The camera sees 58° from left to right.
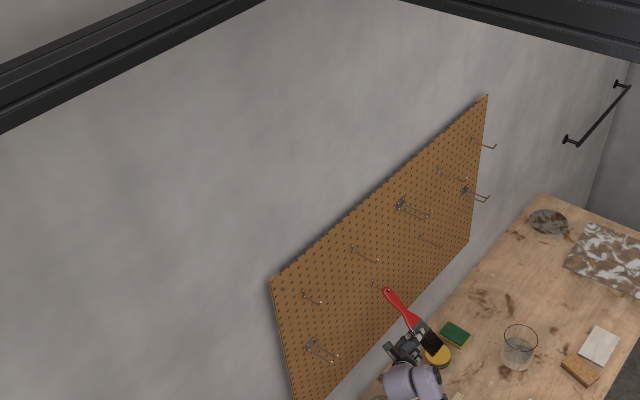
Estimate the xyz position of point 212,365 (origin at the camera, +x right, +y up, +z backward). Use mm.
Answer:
(-226, -348, -1224)

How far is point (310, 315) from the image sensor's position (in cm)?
141.7

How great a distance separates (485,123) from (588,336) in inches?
34.52

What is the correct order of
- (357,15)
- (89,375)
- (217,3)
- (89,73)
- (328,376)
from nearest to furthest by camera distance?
(89,73) < (217,3) < (89,375) < (357,15) < (328,376)

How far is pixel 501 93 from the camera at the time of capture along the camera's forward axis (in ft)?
5.999

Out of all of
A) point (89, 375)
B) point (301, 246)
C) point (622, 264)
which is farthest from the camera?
point (622, 264)

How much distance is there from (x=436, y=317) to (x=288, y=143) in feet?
4.284

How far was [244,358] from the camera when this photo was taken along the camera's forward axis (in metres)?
1.309

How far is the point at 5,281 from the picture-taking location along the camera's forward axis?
775 millimetres

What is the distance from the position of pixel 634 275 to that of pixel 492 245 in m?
0.536

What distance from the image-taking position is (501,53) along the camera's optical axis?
1.703m

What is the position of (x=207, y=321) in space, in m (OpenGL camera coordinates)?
(-0.222, -0.240, -1.148)

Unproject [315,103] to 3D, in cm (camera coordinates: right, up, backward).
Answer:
(-0.9, 18.7, -112.8)

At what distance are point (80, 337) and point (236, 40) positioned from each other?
1.726ft

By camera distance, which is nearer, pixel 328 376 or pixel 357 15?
pixel 357 15

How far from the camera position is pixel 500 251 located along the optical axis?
94.78 inches

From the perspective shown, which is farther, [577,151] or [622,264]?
[577,151]

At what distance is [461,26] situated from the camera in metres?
1.450

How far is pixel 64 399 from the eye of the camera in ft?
3.091

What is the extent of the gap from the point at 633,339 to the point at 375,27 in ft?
5.152

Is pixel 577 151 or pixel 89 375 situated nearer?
pixel 89 375

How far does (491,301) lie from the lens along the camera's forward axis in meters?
2.224

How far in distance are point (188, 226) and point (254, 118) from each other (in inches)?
8.60
